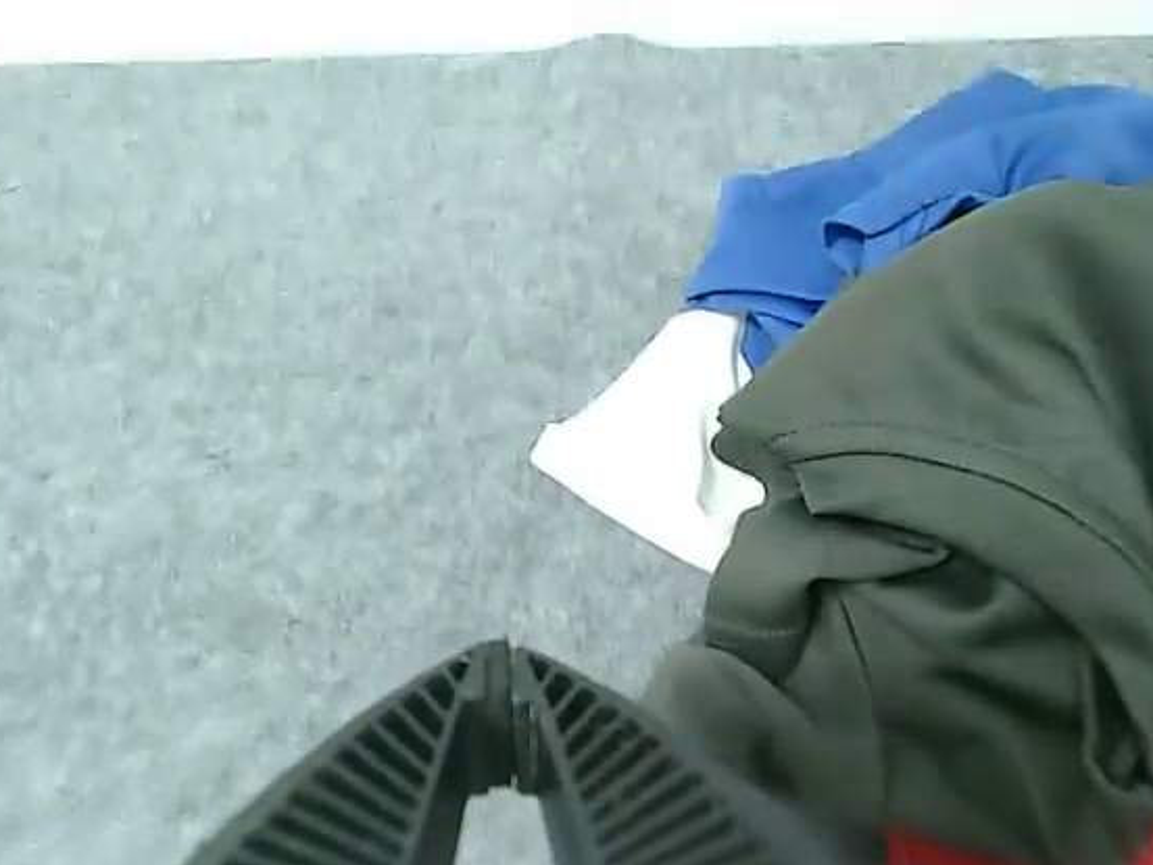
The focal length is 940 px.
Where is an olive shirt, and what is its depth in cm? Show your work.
Position in the image: (989, 503)
Edges: (942, 230), (942, 841)
Size in the image = 841 − 230 = 611 px
Real size ≈ 14.5 cm
Depth = focal length × real size ÷ size in the image = 940 × 14.5 ÷ 611 = 22.3 cm
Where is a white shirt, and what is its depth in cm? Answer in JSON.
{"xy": [651, 451], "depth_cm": 31.8}
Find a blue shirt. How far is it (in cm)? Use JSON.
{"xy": [947, 178], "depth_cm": 27.8}
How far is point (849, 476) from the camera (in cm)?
23.4
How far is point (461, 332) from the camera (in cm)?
36.2
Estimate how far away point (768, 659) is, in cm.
24.0
